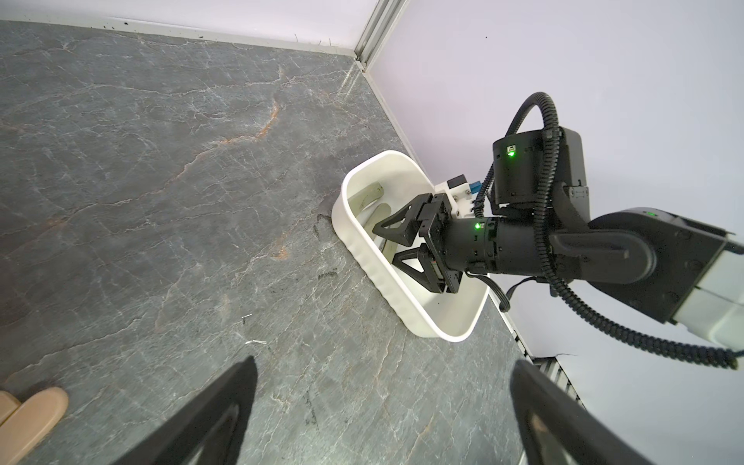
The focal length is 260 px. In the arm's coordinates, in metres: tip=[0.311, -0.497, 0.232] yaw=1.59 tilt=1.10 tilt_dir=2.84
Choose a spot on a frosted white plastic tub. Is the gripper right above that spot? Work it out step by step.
Frosted white plastic tub: at (388, 168)
Where the gripper would land: (258, 388)
Offset right in the picture ≈ 0.118 m
Offset up in the picture ≈ 0.270 m
Picture right, in the arm's axes = (cos(yaw), sin(yaw)) = (cos(1.59), sin(1.59)) = (-0.019, 1.000)
Picture up, in the arm's axes = (-sin(yaw), cos(yaw)) = (-1.000, -0.019)
Move = offset right * picture right + offset up * picture up = 0.118 * (-0.019, 1.000) + 0.270 * (-1.000, -0.019) = (-0.272, 0.113) m
New position = tip + move = (0.311, -0.497) + (-0.272, 0.113) = (0.039, -0.384) m
Length of the move = sqrt((-0.272)^2 + 0.113^2) = 0.295 m
Lined up (within 0.02 m)? 0.295 >= 0.02, so no
